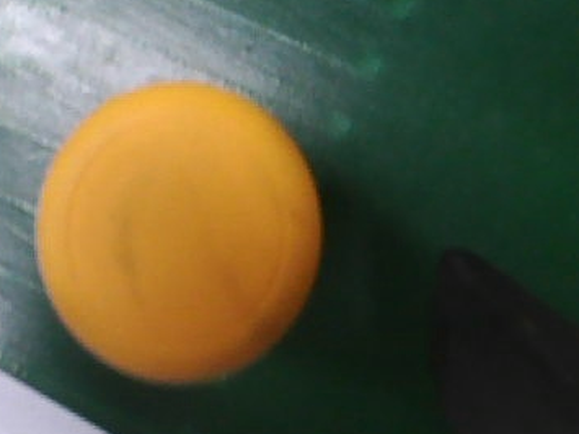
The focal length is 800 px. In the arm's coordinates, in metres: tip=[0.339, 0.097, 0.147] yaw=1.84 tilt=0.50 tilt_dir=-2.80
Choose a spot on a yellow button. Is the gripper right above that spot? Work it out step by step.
Yellow button: pixel (178, 225)
Going straight down, the gripper lands at: (199, 320)
Error right in the image: about -0.003 m
Error up in the image: about 0.013 m
Image right, in the arm's axes = (cos(yaw), sin(yaw)) = (cos(1.84), sin(1.84)) = (-0.266, 0.964)
Image up, in the arm's axes = (-sin(yaw), cos(yaw)) = (-0.964, -0.266)
Move = error right * image right + error up * image up = -0.003 * (-0.266, 0.964) + 0.013 * (-0.964, -0.266) = (-0.012, -0.006) m
Goal = tip + move = (0.339, 0.097) + (-0.012, -0.006) = (0.327, 0.091) m
Distance to move = sqrt((-0.012)^2 + (-0.006)^2) = 0.013 m
Lined up (within 0.02 m)? 0.013 < 0.02, so yes
